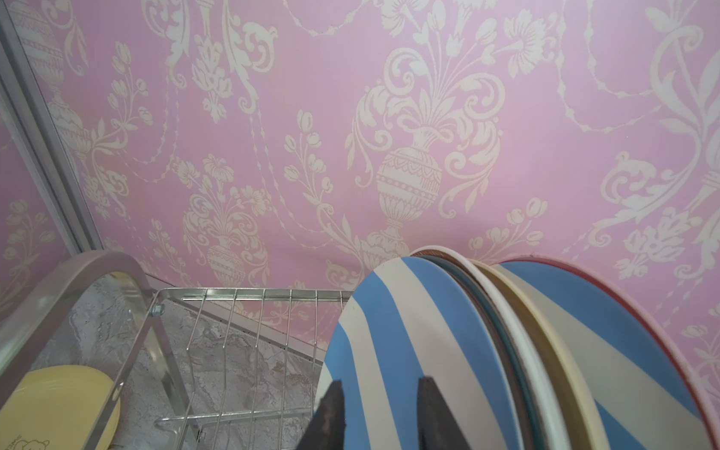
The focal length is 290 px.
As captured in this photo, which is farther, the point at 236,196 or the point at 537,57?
the point at 236,196

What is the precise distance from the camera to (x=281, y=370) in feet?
1.799

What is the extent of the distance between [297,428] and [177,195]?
418mm

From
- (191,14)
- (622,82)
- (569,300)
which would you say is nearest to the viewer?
(569,300)

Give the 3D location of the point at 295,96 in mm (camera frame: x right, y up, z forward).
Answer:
(-76, 144, 356)

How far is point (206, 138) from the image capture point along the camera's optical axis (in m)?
0.432

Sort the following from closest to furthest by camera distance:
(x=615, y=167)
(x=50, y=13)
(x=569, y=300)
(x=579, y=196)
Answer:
(x=569, y=300) → (x=615, y=167) → (x=579, y=196) → (x=50, y=13)

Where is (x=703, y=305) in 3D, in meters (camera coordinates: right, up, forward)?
(0.410, -0.090, 0.312)

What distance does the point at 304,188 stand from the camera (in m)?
0.419

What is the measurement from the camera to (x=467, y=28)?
266 millimetres

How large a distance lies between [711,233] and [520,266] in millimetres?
257

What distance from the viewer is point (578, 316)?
16.6 centimetres

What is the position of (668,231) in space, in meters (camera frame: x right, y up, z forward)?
(0.334, -0.007, 0.287)

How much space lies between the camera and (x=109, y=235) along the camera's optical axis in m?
0.645

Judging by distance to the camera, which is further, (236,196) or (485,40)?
(236,196)

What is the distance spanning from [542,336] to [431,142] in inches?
9.92

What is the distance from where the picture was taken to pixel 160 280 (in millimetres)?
662

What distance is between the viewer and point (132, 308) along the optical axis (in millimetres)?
229

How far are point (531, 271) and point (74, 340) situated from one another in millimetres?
709

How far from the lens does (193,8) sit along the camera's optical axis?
0.346 m

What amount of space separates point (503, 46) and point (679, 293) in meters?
0.342

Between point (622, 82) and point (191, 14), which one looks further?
point (191, 14)

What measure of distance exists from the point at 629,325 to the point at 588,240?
22.5 centimetres
